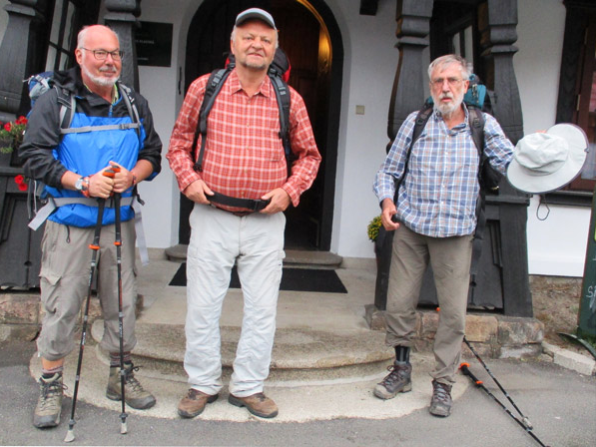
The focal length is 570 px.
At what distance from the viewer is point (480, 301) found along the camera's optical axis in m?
4.32

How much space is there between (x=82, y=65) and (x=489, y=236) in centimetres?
306

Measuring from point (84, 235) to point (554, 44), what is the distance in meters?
4.92

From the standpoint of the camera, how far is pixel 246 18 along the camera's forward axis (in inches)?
110

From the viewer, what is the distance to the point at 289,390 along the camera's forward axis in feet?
11.5

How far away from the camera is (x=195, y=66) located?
6.12m

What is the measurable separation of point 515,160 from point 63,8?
4194 millimetres

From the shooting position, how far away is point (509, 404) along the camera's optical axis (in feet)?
11.6

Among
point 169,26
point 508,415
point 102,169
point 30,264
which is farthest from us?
point 169,26

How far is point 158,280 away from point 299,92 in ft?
13.7

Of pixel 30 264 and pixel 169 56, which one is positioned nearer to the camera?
pixel 30 264

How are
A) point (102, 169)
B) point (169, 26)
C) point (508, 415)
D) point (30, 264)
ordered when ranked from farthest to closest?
point (169, 26)
point (30, 264)
point (508, 415)
point (102, 169)

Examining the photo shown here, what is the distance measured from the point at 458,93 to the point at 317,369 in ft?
6.13

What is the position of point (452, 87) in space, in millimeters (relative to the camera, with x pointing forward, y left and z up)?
(3106, -842, 742)

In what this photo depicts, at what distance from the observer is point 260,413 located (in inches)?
122

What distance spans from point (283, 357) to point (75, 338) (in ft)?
5.04

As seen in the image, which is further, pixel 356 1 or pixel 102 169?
pixel 356 1

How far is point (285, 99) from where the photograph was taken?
2.99m

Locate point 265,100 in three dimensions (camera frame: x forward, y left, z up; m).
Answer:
(2.96, 0.17, 0.64)

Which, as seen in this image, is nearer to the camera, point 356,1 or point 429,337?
point 429,337

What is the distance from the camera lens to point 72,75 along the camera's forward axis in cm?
289

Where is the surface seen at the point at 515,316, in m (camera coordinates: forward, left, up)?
(4.31, -1.64, -0.70)

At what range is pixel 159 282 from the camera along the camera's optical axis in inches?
203
